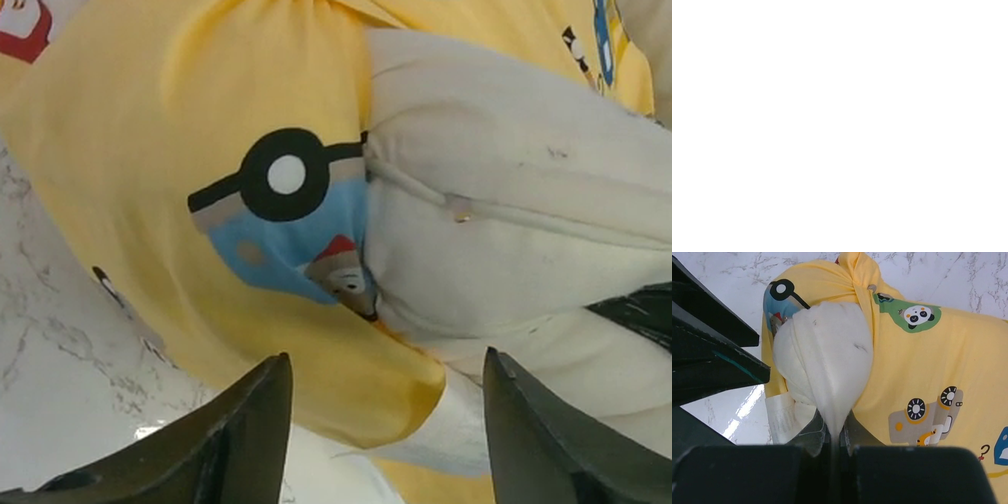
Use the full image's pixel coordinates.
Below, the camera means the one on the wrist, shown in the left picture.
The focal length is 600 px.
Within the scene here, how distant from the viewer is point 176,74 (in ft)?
0.438

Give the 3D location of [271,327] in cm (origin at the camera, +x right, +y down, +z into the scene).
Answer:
(-1.6, 1.9, 14.9)

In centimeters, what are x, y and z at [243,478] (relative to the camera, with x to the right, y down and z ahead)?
(-1.6, 3.9, 10.3)

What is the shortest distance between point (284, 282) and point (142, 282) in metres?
0.047

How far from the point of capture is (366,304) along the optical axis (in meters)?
0.144

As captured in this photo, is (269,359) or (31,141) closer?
(269,359)

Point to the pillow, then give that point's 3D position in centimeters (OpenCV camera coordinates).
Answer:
(536, 216), at (4.2, -0.8, 12.3)

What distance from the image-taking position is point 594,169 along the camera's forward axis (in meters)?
0.125

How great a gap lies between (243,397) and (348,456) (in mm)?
243

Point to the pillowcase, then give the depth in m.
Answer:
(185, 139), 0.130 m

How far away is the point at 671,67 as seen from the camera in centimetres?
45.5

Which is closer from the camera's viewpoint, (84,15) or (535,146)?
(535,146)

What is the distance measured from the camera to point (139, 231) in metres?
0.147

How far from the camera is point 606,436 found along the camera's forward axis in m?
0.083

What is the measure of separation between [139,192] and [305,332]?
50 mm

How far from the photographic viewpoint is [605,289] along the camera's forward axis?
13.5 cm

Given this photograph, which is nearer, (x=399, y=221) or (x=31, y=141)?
(x=399, y=221)

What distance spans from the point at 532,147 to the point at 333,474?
0.249m

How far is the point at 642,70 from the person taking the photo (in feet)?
1.391
